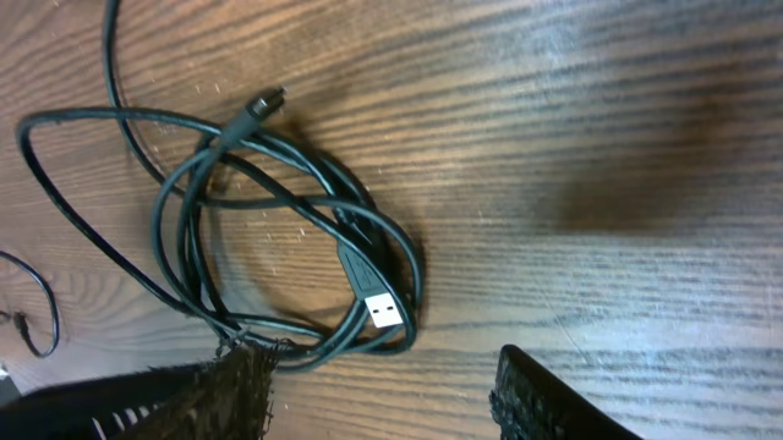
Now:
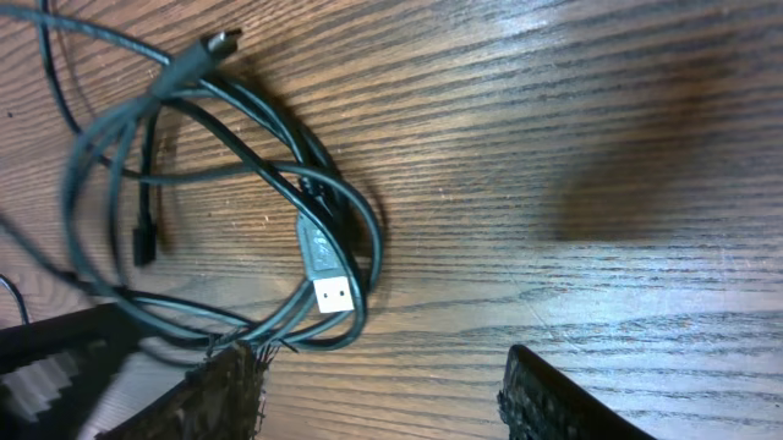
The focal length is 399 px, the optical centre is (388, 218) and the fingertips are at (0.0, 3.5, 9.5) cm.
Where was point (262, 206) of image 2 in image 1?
[297, 221]
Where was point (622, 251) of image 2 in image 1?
[662, 282]
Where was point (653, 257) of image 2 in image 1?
[695, 289]
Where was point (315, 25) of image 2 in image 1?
[363, 51]
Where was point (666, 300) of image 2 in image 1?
[707, 333]
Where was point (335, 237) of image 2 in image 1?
[373, 260]
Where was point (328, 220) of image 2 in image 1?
[365, 245]
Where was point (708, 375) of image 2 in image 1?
[750, 411]
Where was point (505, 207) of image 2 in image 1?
[545, 233]
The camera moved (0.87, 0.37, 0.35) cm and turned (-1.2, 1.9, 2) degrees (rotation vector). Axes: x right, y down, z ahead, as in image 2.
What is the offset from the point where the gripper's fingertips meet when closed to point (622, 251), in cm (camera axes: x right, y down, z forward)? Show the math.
Same point in image 1: (662, 282)
Lens distortion: small, but the shift is too small to rely on once the turn is undone
Depth ≈ 10.7 cm
Right of the camera = (x − centre x) × depth ÷ focal length = (622 − 388) × 10.7 ÷ 399 = 6.3 cm
Down from the camera = (y − centre y) × depth ÷ focal length = (251 − 218) × 10.7 ÷ 399 = 0.9 cm
From the fingertips = (right, down, depth) − fingertips = (6.3, 0.9, 10.7) − (0.0, 3.5, 9.5) = (6.3, -2.6, 1.2) cm
If I closed now, would that point be between the fingertips? no
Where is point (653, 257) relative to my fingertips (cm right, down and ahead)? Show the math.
Same point in image 1: (695, 289)
Lens distortion: small
Without the rotation = (695, 289) rotated by (1.2, -1.9, -2) degrees = (676, 269)
Parallax in x = 676 − 653 = 23 px
Pixels from centre = 676 − 388 = 288 px
Depth = (focal length × move right − pixels from centre × move ahead) ÷ parallax = (399 × 0.87 − 288 × 0.35) ÷ 23 = (347.13 − 100.8) ÷ 23 = 246.33 ÷ 23 = 10.7 cm
Right of the camera = (x − centre x) × depth ÷ focal length = (653 − 388) × 10.7 ÷ 399 = 7.1 cm
Down from the camera = (y − centre y) × depth ÷ focal length = (257 − 218) × 10.7 ÷ 399 = 1.0 cm
From the fingertips = (right, down, depth) − fingertips = (7.1, 1.0, 10.7) − (0.0, 3.5, 9.5) = (7.1, -2.5, 1.2) cm
If I closed now, would that point be between the fingertips? no
